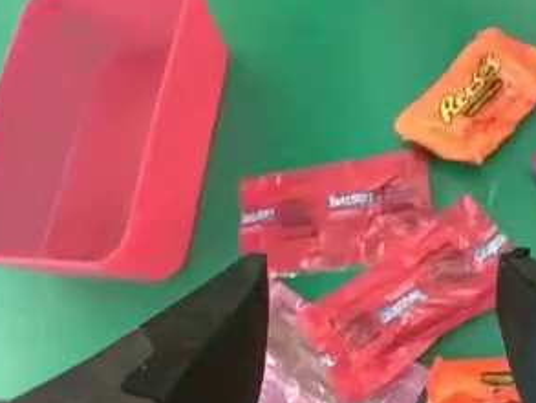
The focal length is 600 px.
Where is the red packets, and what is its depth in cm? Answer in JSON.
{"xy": [372, 299], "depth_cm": 30.0}
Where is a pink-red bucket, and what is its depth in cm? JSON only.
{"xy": [90, 134], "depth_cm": 40.8}
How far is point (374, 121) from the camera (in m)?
0.346
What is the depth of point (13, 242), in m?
0.363
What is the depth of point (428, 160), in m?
0.326
